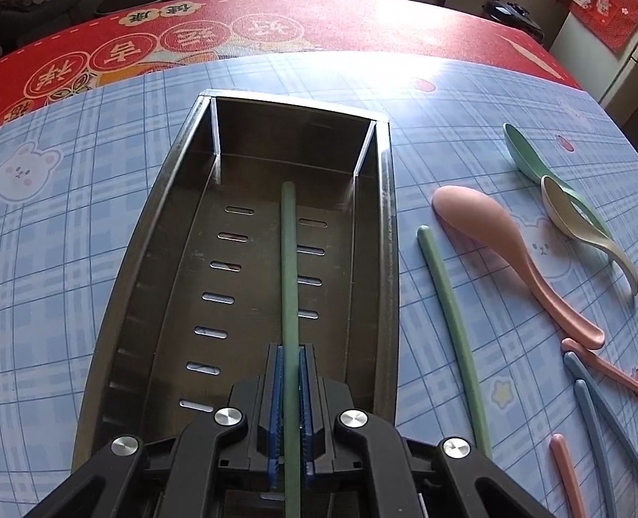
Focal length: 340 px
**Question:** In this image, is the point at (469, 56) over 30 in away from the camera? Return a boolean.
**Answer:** False

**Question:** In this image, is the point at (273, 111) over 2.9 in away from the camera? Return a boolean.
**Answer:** True

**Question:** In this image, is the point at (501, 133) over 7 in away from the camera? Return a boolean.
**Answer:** True

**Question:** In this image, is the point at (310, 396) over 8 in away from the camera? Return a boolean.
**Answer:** False

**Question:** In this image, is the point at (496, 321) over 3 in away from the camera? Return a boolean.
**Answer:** True

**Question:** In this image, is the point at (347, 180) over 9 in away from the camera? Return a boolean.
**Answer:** False

